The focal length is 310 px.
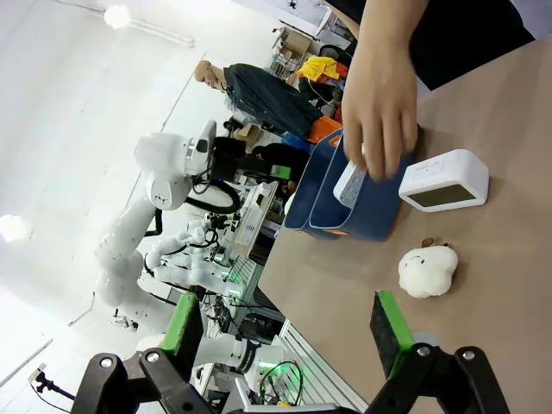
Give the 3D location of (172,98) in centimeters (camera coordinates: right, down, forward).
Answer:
(-129.6, -142.7, 359.0)

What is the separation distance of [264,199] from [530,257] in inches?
78.72

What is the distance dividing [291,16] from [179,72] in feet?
5.10

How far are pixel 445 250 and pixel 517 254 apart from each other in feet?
0.32

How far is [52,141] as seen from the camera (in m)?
3.17

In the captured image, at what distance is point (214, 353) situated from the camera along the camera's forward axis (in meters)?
0.99

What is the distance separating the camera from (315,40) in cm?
319.8

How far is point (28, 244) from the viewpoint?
10.500 ft

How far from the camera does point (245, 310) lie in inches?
89.98

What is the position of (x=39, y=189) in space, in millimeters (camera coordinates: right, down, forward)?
(-3033, -303, 3180)

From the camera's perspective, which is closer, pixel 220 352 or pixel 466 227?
pixel 466 227

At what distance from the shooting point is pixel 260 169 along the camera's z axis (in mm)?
661

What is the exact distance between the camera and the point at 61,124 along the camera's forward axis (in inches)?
125.41

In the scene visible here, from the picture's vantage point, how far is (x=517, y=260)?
0.897 feet

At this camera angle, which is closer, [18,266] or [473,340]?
[473,340]

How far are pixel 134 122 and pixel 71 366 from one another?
309.6 cm

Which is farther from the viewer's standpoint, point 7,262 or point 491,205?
point 7,262

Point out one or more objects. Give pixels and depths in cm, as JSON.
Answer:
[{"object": "clock", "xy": [444, 182], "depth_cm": 35.3}]
